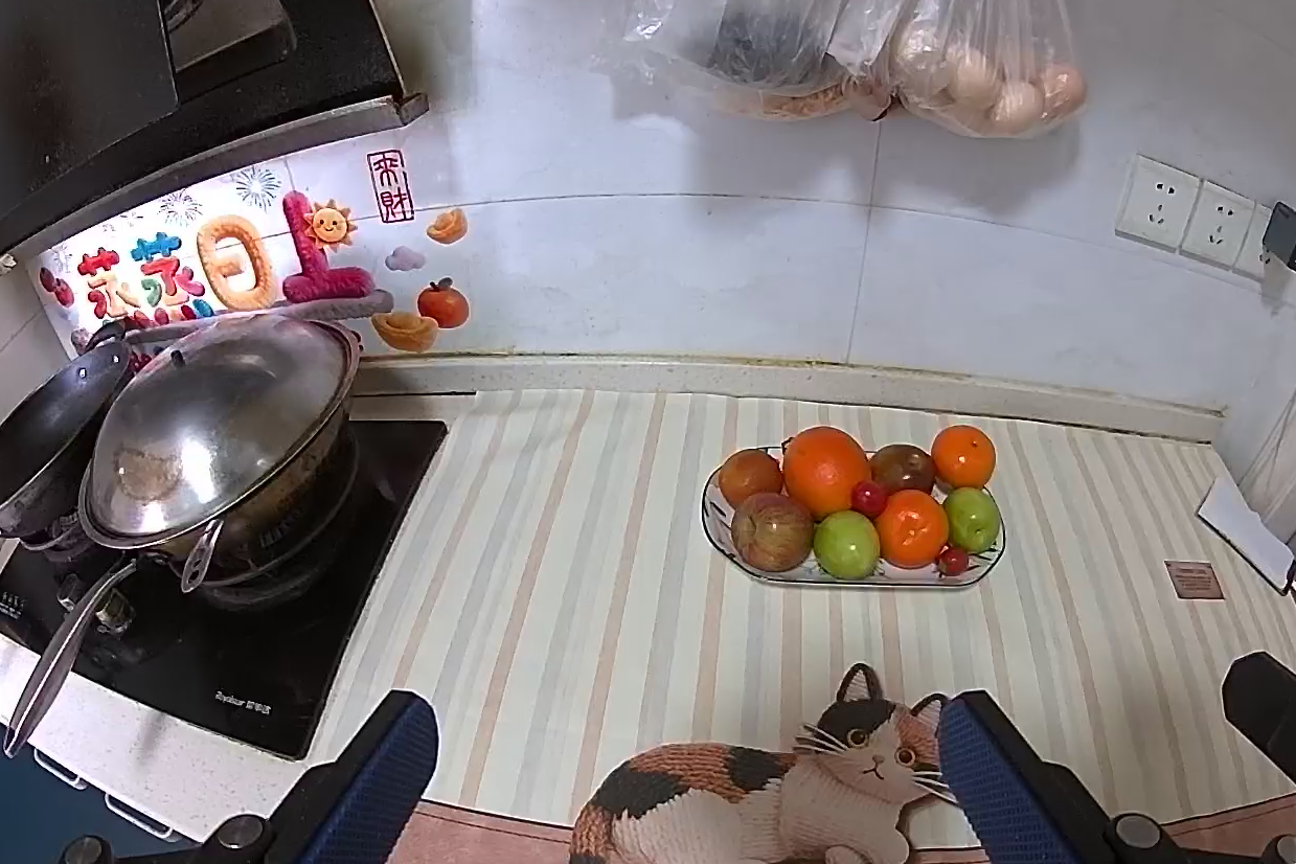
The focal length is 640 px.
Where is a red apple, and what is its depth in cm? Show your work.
Position in the image: (772, 531)
Endpoints: (731, 528), (813, 537)
Apparent size = √((813 - 731)² + (537 - 528)²) = 82 px
True size ≈ 6.5 cm
Distance from the camera = focal length × true size / apparent size = 640 × 6.5 / 82 = 50.7 cm
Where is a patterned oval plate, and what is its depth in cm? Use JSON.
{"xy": [990, 558], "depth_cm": 51.5}
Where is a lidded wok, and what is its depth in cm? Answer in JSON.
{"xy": [221, 430], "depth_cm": 41.4}
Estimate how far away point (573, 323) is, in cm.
66.3
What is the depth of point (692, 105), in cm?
47.5
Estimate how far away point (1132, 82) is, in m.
0.374
